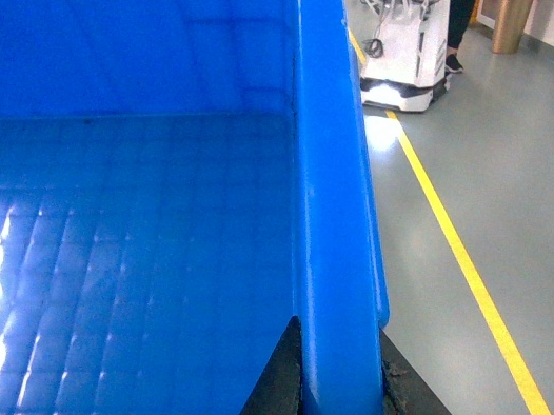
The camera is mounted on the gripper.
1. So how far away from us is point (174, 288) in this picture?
Roughly 257 mm.
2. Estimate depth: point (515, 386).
Roughly 1151 mm.
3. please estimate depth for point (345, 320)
Roughly 83 mm.
